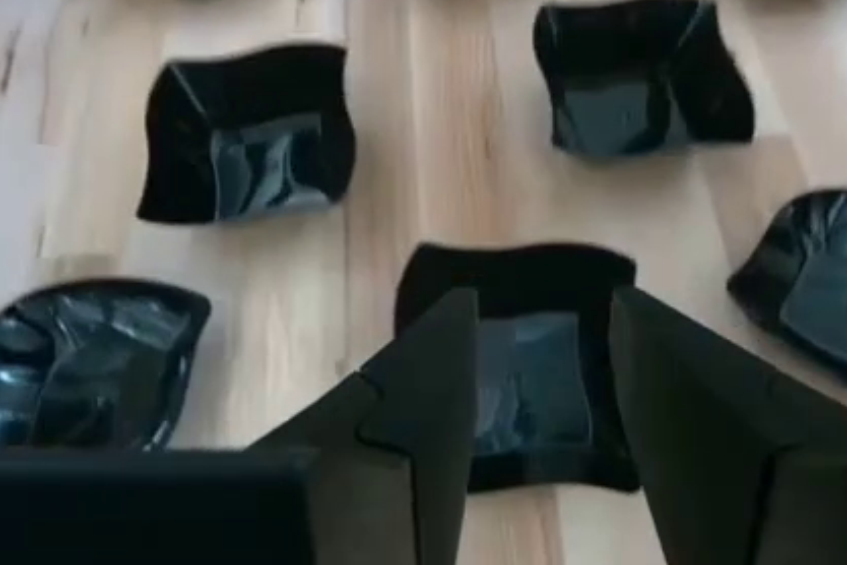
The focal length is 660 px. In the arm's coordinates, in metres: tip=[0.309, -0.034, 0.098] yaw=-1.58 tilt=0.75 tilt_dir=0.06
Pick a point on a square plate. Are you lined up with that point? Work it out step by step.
Square plate: at (525, 368)
Where the gripper would land if lowered straight down: (542, 415)
Offset right in the picture ≈ -0.006 m
Offset up in the picture ≈ 0.018 m
Picture right, in the arm's axes = (cos(yaw), sin(yaw)) = (cos(-1.58), sin(-1.58)) = (-0.009, -1.000)
Picture up, in the arm's axes = (-sin(yaw), cos(yaw)) = (1.000, -0.009)
Move = offset right × picture right + offset up × picture up = -0.006 × (-0.009, -1.000) + 0.018 × (1.000, -0.009) = (0.018, 0.006) m
New position = tip + move = (0.309, -0.034) + (0.018, 0.006) = (0.327, -0.028) m
Distance to move = √(0.018² + 0.006²) = 0.019 m
Lined up (within 0.02 m)? 0.019 < 0.02, so yes
